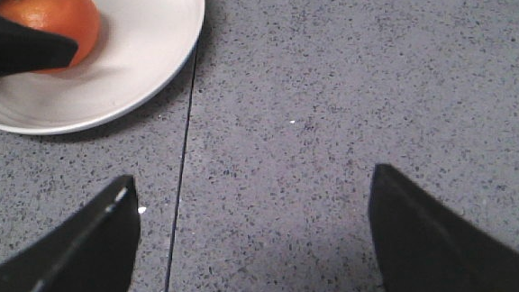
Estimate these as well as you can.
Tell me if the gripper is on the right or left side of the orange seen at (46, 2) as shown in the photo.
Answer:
right
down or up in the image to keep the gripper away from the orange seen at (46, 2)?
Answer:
down
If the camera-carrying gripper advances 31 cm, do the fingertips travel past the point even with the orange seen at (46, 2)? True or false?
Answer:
True
